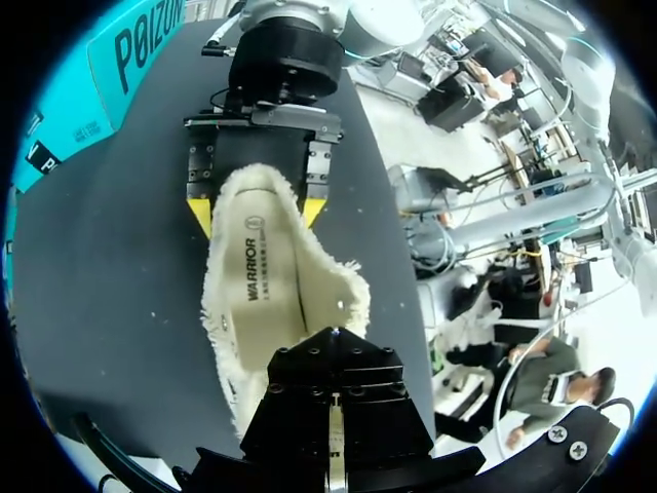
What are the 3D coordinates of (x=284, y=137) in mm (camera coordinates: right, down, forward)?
(-58, -136, 227)

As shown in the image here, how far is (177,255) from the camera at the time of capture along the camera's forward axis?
15.8cm

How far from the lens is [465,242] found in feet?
2.831

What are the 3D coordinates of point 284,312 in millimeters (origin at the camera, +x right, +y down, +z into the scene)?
(-41, 50, 173)

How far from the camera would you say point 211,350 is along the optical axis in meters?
0.157

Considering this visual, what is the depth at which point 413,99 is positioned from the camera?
5.062 ft

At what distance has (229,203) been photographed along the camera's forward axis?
147mm

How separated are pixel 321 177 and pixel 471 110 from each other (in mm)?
2210

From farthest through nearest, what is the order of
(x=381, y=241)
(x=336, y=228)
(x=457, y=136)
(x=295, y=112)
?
1. (x=457, y=136)
2. (x=381, y=241)
3. (x=336, y=228)
4. (x=295, y=112)

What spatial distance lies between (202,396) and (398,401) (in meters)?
0.184

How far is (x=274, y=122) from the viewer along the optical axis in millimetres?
137

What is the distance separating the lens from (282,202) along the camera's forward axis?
173 mm

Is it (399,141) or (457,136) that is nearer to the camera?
(399,141)

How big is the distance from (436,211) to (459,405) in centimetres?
168.1

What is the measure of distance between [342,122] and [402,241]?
19.0 centimetres

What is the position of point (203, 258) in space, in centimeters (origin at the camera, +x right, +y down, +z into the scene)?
(-11.7, 0.5, 17.0)

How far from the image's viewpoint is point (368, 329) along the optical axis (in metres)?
0.229

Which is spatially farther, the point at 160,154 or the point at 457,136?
the point at 457,136

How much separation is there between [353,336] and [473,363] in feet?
4.518

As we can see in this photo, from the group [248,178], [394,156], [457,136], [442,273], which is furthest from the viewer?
[457,136]

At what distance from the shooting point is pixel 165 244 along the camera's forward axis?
154 mm

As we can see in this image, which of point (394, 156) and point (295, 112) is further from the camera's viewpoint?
point (394, 156)

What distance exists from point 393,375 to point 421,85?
2109 millimetres
